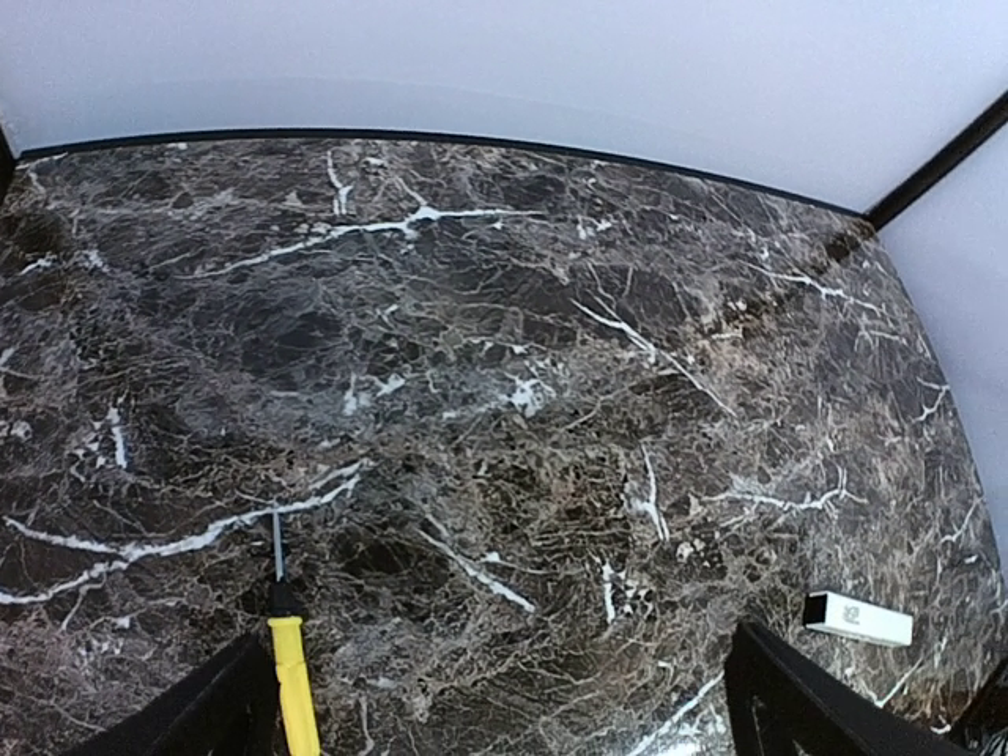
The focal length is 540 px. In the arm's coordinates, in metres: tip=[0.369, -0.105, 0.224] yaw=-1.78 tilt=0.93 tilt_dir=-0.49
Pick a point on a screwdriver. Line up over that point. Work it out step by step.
Screwdriver: pixel (285, 610)
Going straight down, the gripper lands at: (372, 641)
Gap right in the picture ≈ -0.049 m
Gap up in the picture ≈ 0.013 m
Picture right, in the arm's axes = (cos(yaw), sin(yaw)) = (cos(-1.78), sin(-1.78)) = (-0.208, -0.978)
Picture up, in the arm's axes = (-sin(yaw), cos(yaw)) = (0.978, -0.208)
Move = gap right × picture right + gap up × picture up = -0.049 × (-0.208, -0.978) + 0.013 × (0.978, -0.208) = (0.023, 0.045) m
Goal = tip + move = (0.369, -0.105) + (0.023, 0.045) = (0.392, -0.060) m
Distance to move = √(0.023² + 0.045²) = 0.051 m
Lined up before moving (within 0.02 m)? 0.051 ≥ 0.02, so no
